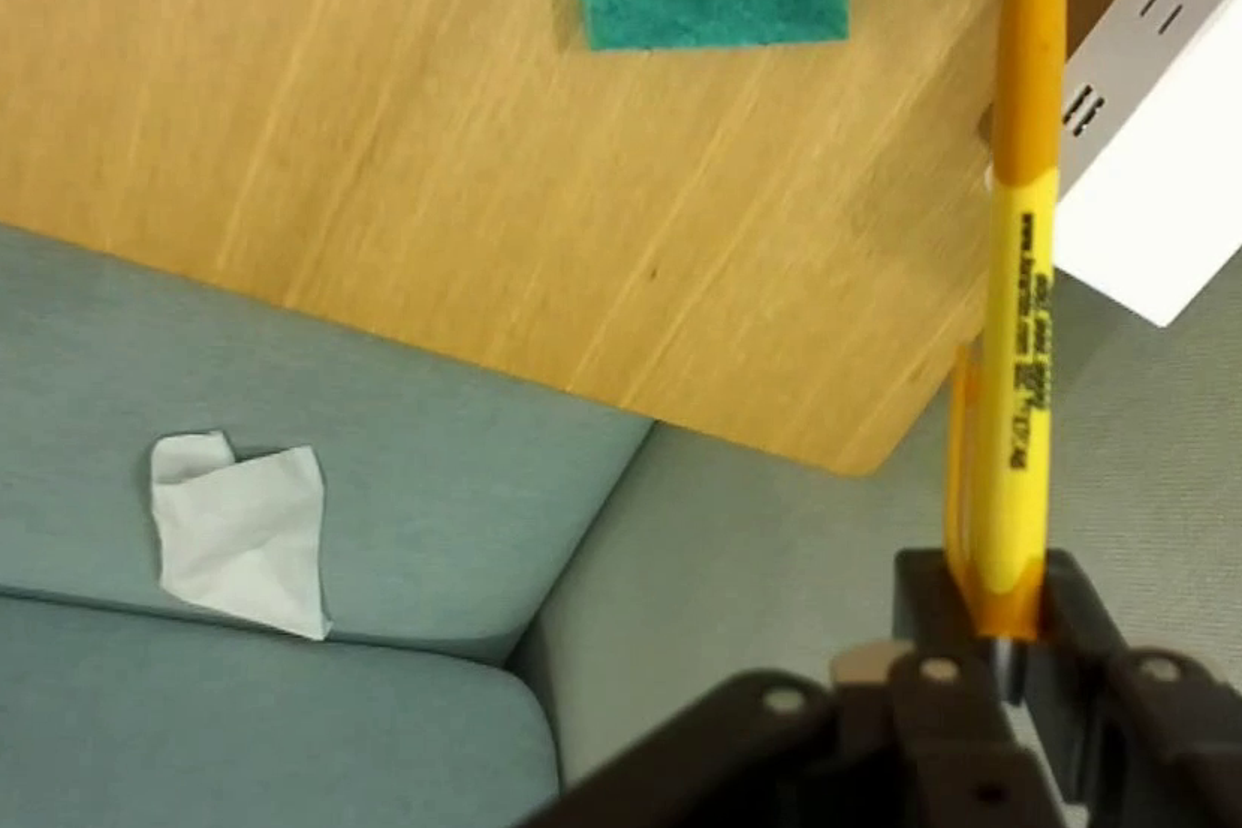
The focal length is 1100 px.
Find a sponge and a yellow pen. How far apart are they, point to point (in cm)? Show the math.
Sponge: at (710, 12), depth ≈ 33.2 cm
Yellow pen: at (995, 454), depth ≈ 15.0 cm
Gap across the image ≈ 15.1 cm
Depth gap = 33.2 − 15.0 = 18.2 cm
Total distance = √(gap across the image² + depth gap²) = √(15.1² + 18.2²) = 23.6 cm
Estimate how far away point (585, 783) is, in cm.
10.6
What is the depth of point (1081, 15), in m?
0.38
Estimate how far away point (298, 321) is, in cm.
70.5
